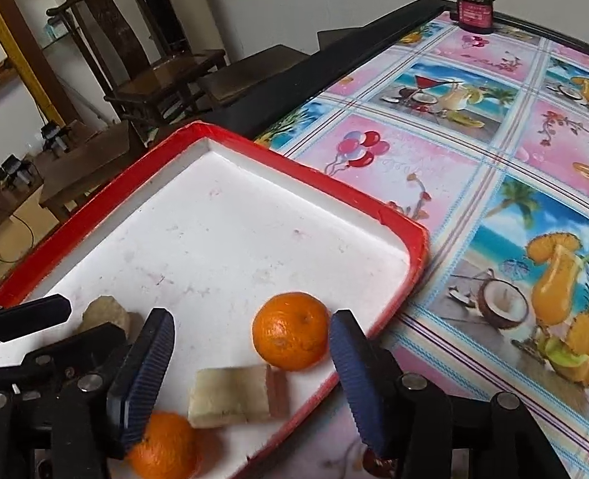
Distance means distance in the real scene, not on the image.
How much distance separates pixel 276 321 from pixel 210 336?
1.99 inches

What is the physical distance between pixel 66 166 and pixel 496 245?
48.40 inches

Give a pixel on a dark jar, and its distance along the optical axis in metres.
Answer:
(475, 8), 0.352 metres

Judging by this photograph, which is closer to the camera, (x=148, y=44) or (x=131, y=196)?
(x=131, y=196)

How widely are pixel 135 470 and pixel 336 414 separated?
0.319 feet

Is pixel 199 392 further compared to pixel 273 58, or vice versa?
pixel 273 58

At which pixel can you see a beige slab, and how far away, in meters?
(235, 396), 0.131 meters

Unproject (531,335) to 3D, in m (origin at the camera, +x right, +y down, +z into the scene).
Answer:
(0.130, 0.052, 0.148)

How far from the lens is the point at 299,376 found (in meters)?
0.159

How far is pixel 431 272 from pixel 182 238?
16.1cm

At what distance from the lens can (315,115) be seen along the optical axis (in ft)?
0.992

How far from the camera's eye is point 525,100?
267 millimetres

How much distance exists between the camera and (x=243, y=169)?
0.837ft

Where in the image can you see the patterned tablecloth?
(546, 157)

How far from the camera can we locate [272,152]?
0.219 meters

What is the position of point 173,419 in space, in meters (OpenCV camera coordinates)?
(-0.051, 0.081, 0.129)

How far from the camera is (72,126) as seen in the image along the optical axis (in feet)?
4.787

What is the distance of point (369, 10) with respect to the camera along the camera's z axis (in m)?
1.175

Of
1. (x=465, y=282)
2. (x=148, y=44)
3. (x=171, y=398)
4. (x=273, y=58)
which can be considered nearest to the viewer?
(x=171, y=398)

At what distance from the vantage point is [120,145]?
37.45 inches
